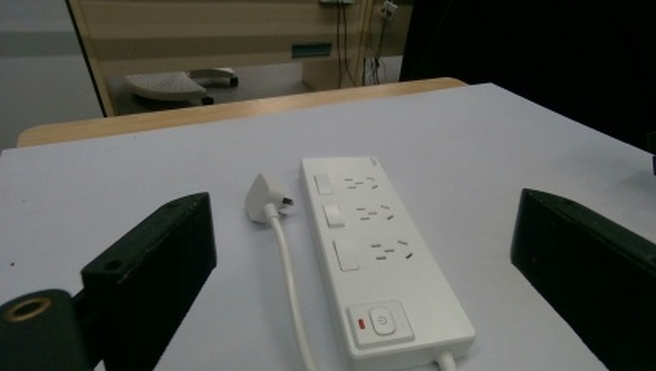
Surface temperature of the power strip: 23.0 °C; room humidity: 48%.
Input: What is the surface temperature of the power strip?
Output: 23.0 °C
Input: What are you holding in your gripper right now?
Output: Nothing, it's empty.
Input: From the camera's point of view, is the point at x=560, y=235 or the power strip at x=379, y=255 farther away?
Output: The power strip at x=379, y=255
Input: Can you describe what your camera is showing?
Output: A white power strip with its cord and plug lies on a pale tabletop between two black gripper fingers, with a chair base and some cables in the background.
Input: distance from camera to the point at x=338, y=61 (m)? Roughly is fine.
Output: 1.83 metres
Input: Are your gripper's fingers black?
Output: Yes, the gripper's fingers are black.
